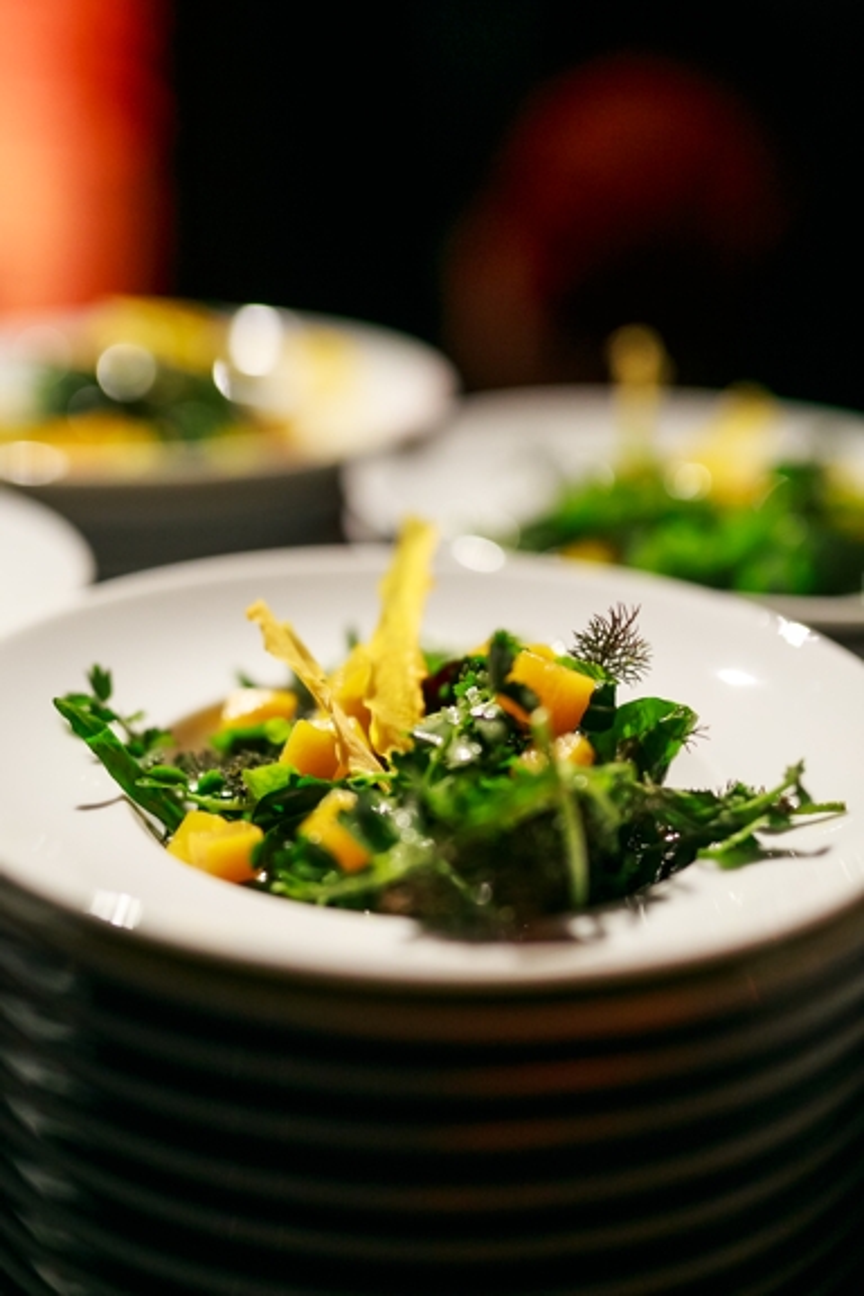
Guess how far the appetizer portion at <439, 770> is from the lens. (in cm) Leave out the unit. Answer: 44.2
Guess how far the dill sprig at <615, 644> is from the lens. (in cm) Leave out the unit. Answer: 49.0
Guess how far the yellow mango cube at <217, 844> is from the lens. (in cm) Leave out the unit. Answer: 44.1
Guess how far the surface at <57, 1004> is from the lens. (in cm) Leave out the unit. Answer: 40.4
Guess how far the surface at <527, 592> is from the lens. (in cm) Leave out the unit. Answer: 58.5
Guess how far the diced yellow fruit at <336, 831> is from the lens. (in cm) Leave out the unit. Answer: 43.3
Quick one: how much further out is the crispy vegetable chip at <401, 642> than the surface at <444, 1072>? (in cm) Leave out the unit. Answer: 12.1
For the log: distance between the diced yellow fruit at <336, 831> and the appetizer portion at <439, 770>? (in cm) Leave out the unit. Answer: 2.7
